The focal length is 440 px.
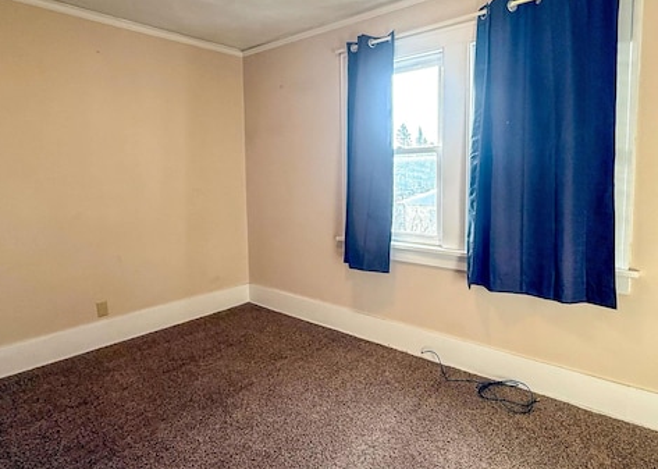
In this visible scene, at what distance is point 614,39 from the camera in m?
2.02

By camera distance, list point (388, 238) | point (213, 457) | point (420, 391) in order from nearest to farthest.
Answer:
1. point (213, 457)
2. point (420, 391)
3. point (388, 238)

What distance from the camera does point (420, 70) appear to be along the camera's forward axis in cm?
282

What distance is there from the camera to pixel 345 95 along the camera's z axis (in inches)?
126

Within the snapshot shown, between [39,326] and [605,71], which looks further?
[39,326]

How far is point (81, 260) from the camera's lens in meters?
3.03

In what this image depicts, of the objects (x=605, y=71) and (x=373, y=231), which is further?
(x=373, y=231)

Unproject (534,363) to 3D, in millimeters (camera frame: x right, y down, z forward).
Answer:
(1149, 724, 2460)

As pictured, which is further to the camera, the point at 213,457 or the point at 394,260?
the point at 394,260

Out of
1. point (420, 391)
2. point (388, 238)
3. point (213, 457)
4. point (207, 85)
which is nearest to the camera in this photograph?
point (213, 457)

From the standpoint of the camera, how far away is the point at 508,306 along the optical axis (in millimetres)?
2550

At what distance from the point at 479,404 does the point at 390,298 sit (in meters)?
0.96

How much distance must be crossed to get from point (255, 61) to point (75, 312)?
2.44 m

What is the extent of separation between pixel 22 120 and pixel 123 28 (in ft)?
3.15

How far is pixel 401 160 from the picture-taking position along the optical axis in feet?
9.68

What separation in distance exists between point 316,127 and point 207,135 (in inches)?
38.2

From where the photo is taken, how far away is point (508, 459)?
1879 millimetres

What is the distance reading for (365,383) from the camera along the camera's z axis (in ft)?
8.43

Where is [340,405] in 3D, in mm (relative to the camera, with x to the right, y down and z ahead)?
(60, 908, 2318)

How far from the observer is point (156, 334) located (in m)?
3.36

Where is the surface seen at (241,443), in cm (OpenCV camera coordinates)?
(-40, 96, 200)

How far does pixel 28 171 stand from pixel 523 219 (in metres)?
2.94

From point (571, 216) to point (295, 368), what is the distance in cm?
178
